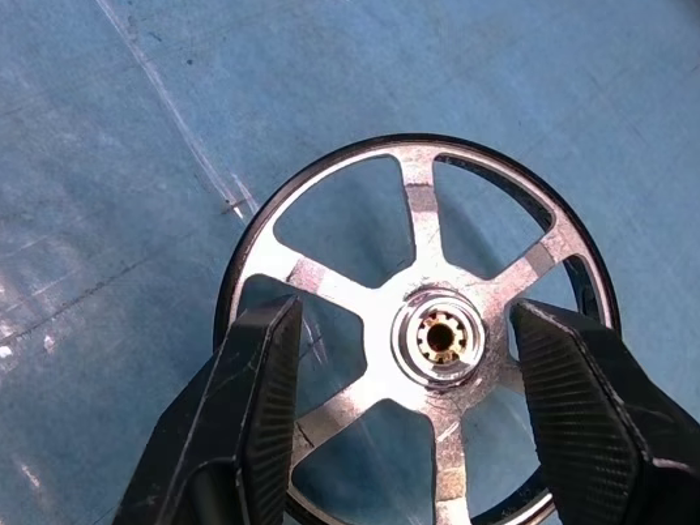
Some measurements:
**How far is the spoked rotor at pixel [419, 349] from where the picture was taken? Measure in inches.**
4.1 in

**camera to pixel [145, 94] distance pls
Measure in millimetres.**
122 mm

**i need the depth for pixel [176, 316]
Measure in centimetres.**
11.0 cm

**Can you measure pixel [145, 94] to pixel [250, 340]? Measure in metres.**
0.071 m

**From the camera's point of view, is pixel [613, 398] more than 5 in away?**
nope

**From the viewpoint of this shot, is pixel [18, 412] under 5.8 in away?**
yep

